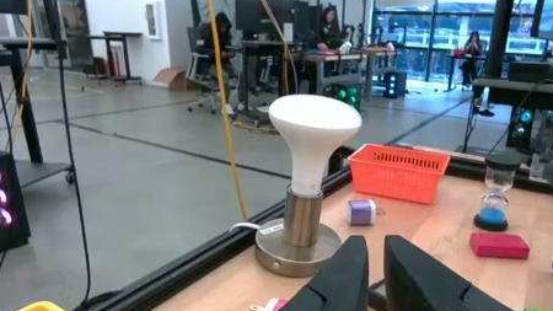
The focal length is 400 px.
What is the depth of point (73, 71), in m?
6.04
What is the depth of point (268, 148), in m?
3.59
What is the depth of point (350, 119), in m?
0.40
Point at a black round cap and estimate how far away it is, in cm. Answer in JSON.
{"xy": [503, 161], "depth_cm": 52.2}
